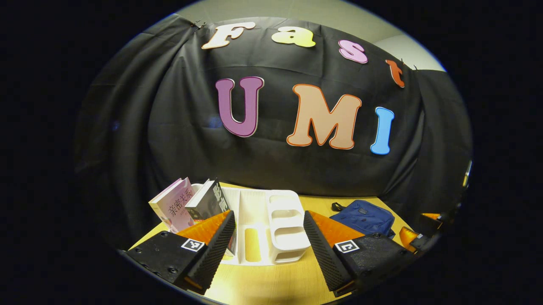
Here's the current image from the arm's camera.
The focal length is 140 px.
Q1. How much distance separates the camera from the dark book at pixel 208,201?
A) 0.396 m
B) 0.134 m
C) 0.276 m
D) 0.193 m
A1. C) 0.276 m

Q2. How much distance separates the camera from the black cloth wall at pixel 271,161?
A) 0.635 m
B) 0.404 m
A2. A) 0.635 m

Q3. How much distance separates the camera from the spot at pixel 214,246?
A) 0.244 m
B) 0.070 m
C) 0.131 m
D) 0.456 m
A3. B) 0.070 m

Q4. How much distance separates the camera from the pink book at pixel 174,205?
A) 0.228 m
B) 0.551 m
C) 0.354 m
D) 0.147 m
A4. A) 0.228 m

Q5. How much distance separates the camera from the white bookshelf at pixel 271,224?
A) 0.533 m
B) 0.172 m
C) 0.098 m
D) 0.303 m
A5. D) 0.303 m

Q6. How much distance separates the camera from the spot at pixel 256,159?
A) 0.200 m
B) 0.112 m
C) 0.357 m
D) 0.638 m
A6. D) 0.638 m

